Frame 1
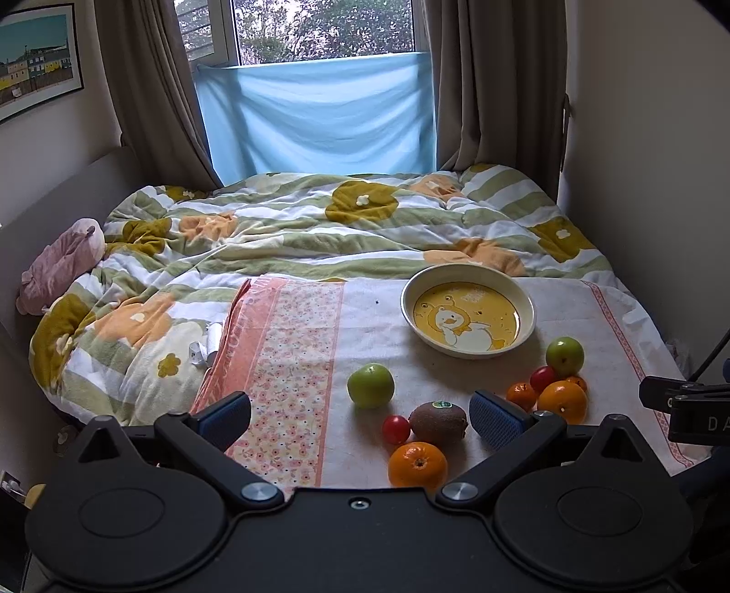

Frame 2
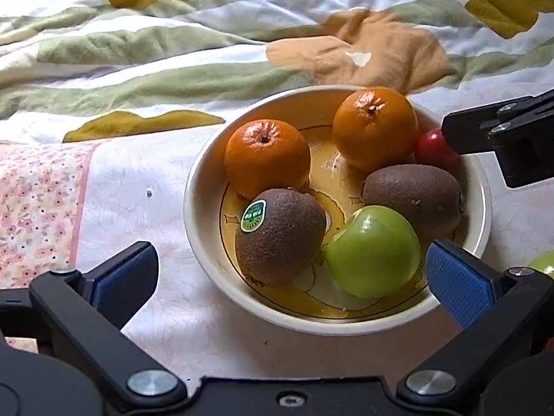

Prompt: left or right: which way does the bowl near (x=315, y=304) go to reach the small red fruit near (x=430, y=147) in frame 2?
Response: right

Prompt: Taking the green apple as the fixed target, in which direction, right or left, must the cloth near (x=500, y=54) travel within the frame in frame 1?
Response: left

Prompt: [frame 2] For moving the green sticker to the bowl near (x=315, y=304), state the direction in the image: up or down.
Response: down

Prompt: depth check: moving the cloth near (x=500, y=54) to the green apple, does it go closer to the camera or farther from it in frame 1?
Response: closer

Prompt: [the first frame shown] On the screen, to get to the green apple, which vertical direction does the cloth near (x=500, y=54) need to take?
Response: down

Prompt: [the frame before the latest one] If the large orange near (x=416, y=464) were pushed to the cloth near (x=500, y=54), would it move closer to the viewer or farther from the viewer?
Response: farther

